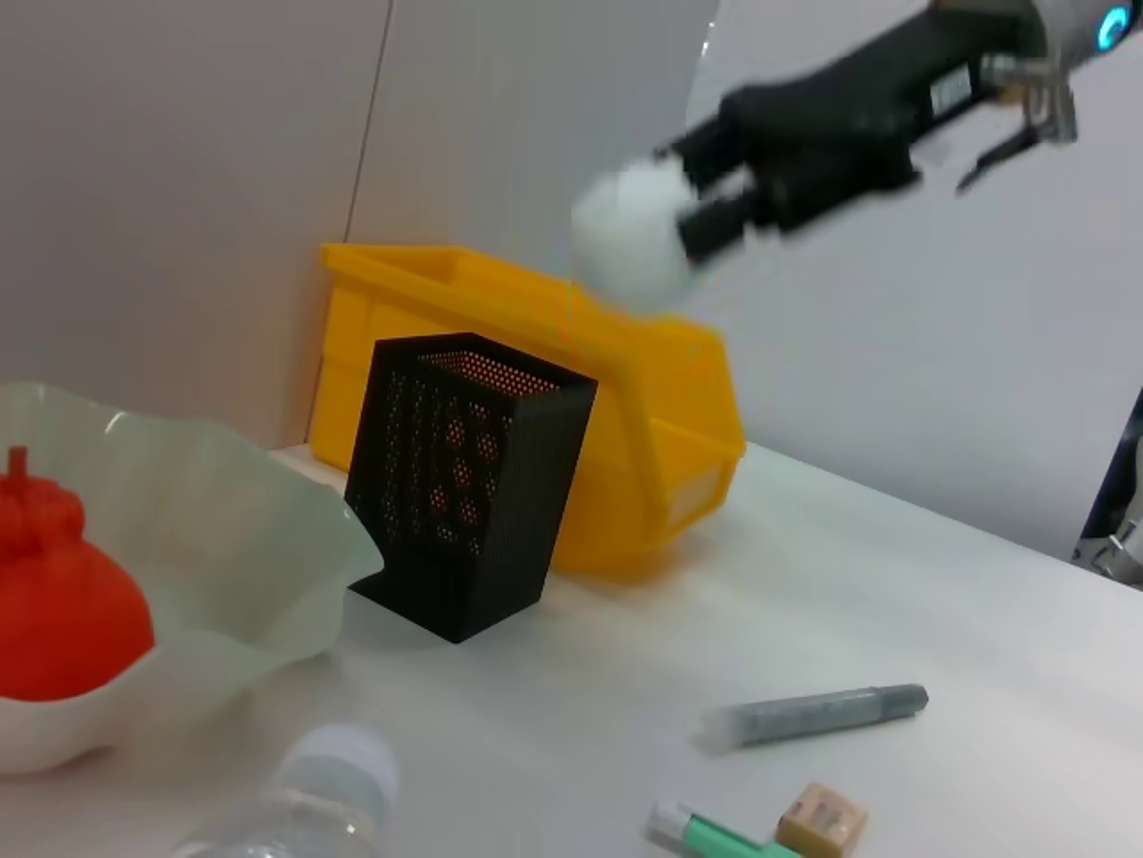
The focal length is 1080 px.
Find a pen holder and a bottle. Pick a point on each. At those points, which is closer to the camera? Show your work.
Pen holder: at (470, 433), depth ~ 43.1 cm
Bottle: at (331, 794), depth ~ 27.4 cm
Comparison: 27.4 < 43.1
Answer: bottle
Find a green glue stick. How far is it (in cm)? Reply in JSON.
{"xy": [675, 823], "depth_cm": 35.5}
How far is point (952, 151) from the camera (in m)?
0.856
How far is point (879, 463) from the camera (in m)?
0.916
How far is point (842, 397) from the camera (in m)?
0.918
